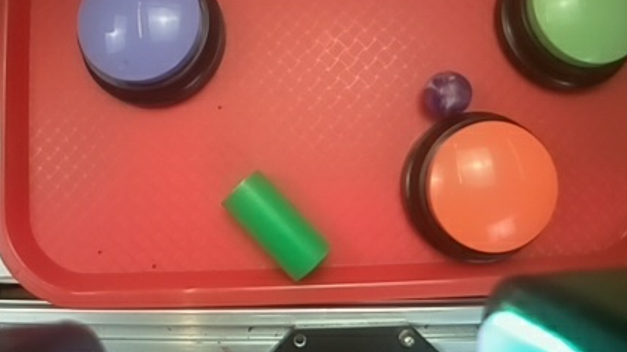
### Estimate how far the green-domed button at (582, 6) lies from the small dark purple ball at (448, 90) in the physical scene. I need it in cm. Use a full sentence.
The real-world distance between the small dark purple ball at (448, 90) and the green-domed button at (582, 6) is approximately 9.0 cm.

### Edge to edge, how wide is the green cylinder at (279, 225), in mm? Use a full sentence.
The green cylinder at (279, 225) is approximately 29 mm in width.

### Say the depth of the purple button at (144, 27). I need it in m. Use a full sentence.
The purple button at (144, 27) appears at a camera distance of 0.269 m.

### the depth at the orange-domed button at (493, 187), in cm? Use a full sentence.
The distance from the camera to the orange-domed button at (493, 187) is 25.9 cm.

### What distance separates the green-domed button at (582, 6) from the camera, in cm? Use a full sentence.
The green-domed button at (582, 6) has a depth from the camera of 26.8 cm.

